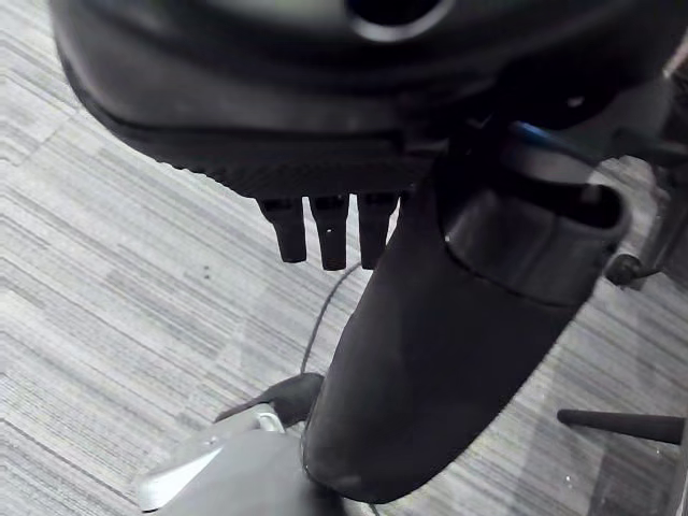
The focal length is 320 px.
[request] Need depth of pixel column 241, row 369 from the camera. Roughly is fine.
[reply] 57cm
[request] Work out how far pixel column 46, row 197 is from the camera's viewpoint. Roughly is fine.
[reply] 60cm
[request] Quick one: depth of pixel column 171, row 266? Roughly is fine.
[reply] 60cm
